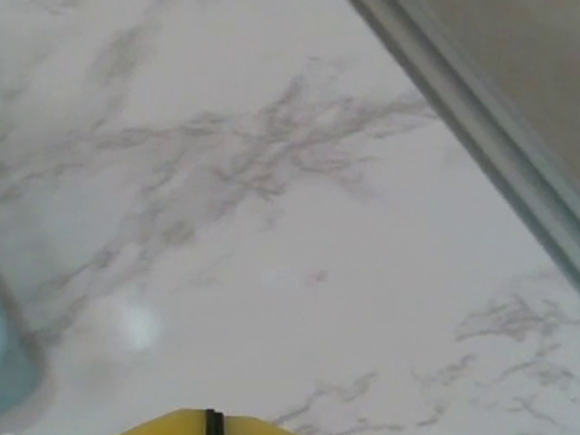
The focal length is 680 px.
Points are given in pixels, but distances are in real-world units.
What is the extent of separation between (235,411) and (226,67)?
0.617 feet

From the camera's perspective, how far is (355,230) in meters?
0.337

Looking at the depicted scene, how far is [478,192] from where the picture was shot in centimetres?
35.0

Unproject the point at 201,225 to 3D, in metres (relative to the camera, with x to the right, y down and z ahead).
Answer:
(-0.045, 0.004, 0.334)

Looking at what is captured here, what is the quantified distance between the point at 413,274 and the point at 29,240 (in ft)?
0.615

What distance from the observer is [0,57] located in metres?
0.375

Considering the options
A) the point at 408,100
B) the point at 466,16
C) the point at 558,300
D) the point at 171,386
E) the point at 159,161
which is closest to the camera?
the point at 171,386

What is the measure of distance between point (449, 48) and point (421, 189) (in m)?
0.104

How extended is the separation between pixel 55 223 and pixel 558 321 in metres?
0.242

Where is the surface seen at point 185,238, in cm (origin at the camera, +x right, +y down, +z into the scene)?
(-5.2, 1.0, 33.0)

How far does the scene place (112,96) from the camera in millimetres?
366

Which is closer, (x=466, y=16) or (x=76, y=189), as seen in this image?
(x=76, y=189)

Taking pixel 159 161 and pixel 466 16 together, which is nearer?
pixel 159 161

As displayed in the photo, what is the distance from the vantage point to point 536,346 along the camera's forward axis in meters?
0.316

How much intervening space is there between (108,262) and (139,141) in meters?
0.070

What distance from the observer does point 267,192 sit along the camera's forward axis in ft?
1.127

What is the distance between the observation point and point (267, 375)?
0.303 m

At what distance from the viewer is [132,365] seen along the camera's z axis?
301 mm

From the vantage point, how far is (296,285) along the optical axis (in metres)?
0.323

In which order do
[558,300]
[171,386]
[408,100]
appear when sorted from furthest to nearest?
[408,100] → [558,300] → [171,386]

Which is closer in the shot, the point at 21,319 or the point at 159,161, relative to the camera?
the point at 21,319

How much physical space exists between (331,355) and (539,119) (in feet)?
0.577

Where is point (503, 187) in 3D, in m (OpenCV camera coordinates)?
(0.106, -0.015, 0.353)
